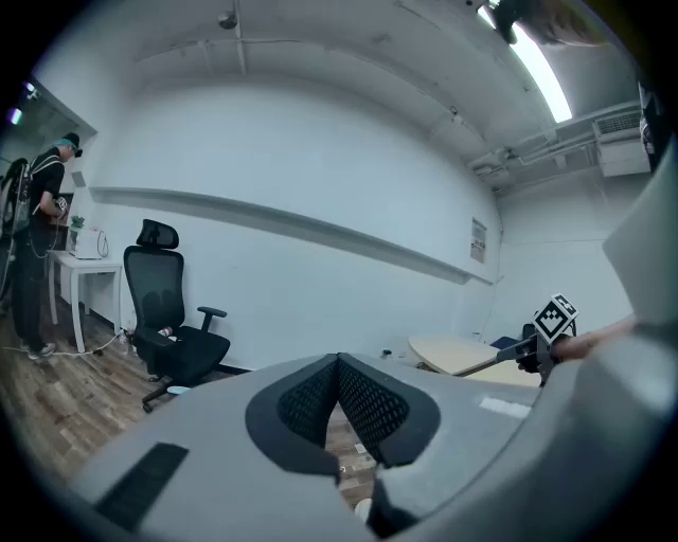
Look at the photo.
### Pixel (325, 222) vs pixel (424, 263), which is nearer the lens?
pixel (325, 222)

### how far past pixel (267, 216) is pixel (354, 266), depth-wise
(in cm)
approx. 22 cm

### Need depth of pixel (447, 181) from the camera. (in cm)
approx. 157 cm

### Based on this photo, what's the distance between pixel (354, 266) and pixel (424, 263)? (in cm)
approx. 85 cm

### Report the depth value at pixel (351, 290). (in cm)
approx. 144 cm

### Would pixel (384, 357) be more than 90 cm from the camera in this shot?
yes

